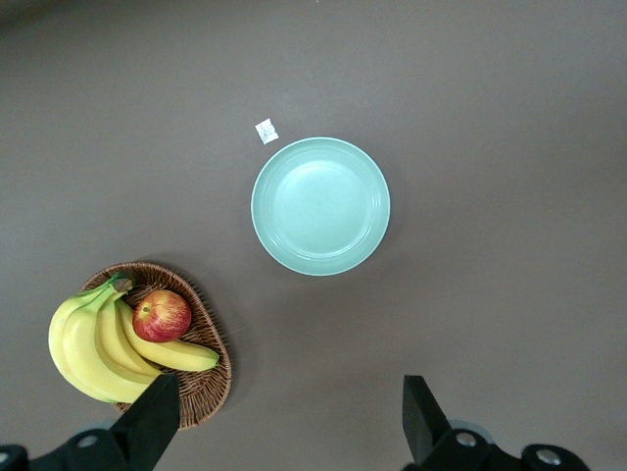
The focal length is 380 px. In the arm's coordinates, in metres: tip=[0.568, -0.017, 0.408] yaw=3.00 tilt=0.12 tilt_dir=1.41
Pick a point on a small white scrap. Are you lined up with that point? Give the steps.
Small white scrap: pixel (266, 130)
Where the gripper would land: (310, 225)
Offset right in the image ≈ -0.059 m
Offset up in the image ≈ 0.139 m
Image right, in the arm's axes = (cos(yaw), sin(yaw)) = (cos(3.00), sin(3.00)) = (-0.990, 0.141)
Image up, in the arm's axes = (-sin(yaw), cos(yaw)) = (-0.141, -0.990)
Move = offset right × image right + offset up × image up = -0.059 × (-0.990, 0.141) + 0.139 × (-0.141, -0.990) = (0.039, -0.146) m
New position = tip + move = (0.568, -0.017) + (0.039, -0.146) = (0.607, -0.163) m
Length of the move = √(0.039² + (-0.146)²) = 0.151 m
Lined up (within 0.02 m)? 0.151 ≥ 0.02, so no
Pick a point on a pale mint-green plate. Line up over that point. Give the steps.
Pale mint-green plate: pixel (320, 195)
Where the gripper would land: (310, 225)
Offset right in the image ≈ 0.017 m
Offset up in the image ≈ 0.045 m
Image right, in the arm's axes = (cos(yaw), sin(yaw)) = (cos(3.00), sin(3.00)) = (-0.990, 0.141)
Image up, in the arm's axes = (-sin(yaw), cos(yaw)) = (-0.141, -0.990)
Move = offset right × image right + offset up × image up = 0.017 × (-0.990, 0.141) + 0.045 × (-0.141, -0.990) = (-0.023, -0.042) m
New position = tip + move = (0.568, -0.017) + (-0.023, -0.042) = (0.545, -0.059) m
Length of the move = √((-0.023)² + (-0.042)²) = 0.048 m
Lined up before the move (within 0.02 m)? 0.048 ≥ 0.02, so no
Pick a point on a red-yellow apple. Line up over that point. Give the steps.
Red-yellow apple: pixel (162, 318)
Where the gripper would land: (310, 225)
Offset right in the image ≈ -0.205 m
Offset up in the image ≈ -0.114 m
Image right, in the arm's axes = (cos(yaw), sin(yaw)) = (cos(3.00), sin(3.00)) = (-0.990, 0.141)
Image up, in the arm's axes = (-sin(yaw), cos(yaw)) = (-0.141, -0.990)
Move = offset right × image right + offset up × image up = -0.205 × (-0.990, 0.141) + (-0.114) × (-0.141, -0.990) = (0.219, 0.084) m
New position = tip + move = (0.568, -0.017) + (0.219, 0.084) = (0.787, 0.067) m
Length of the move = √(0.219² + 0.084²) = 0.235 m
Lined up before the move (within 0.02 m)? 0.235 ≥ 0.02, so no
